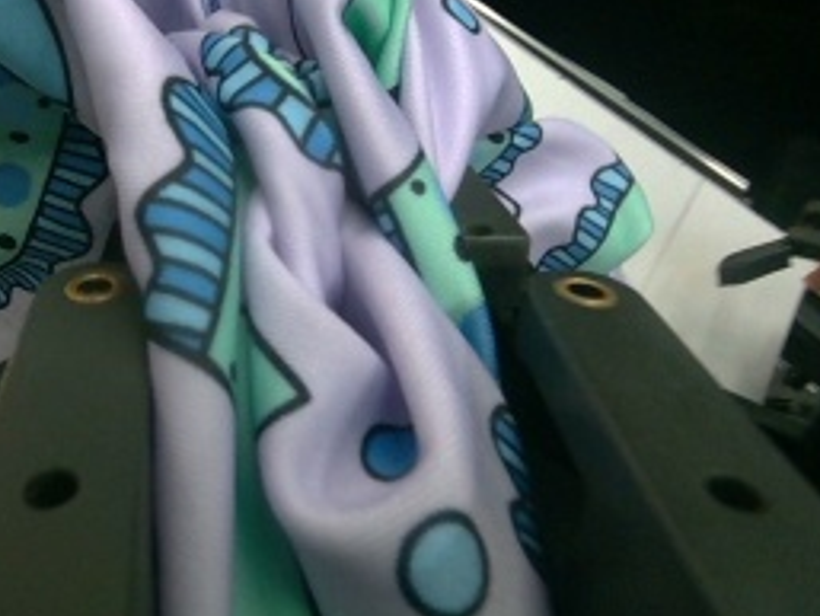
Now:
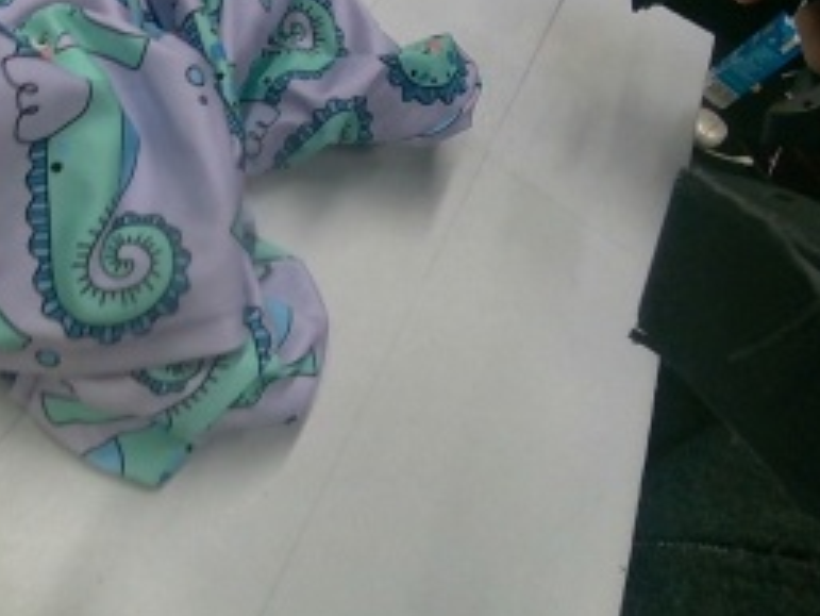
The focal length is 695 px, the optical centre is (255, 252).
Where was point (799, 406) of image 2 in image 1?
on the gripper
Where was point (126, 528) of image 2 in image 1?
out of view
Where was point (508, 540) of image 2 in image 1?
out of view
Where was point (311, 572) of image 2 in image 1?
out of view
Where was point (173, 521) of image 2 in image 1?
out of view
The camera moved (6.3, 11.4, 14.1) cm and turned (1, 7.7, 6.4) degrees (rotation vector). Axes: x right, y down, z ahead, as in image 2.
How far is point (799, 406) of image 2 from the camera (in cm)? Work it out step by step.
Match in image 1: it moves with the camera, so can't triangulate
Depth by eye ≈ 7.0 cm
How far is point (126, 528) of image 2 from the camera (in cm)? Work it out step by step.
Match in image 1: out of view, so can't triangulate
Depth by eye ≈ 20.2 cm
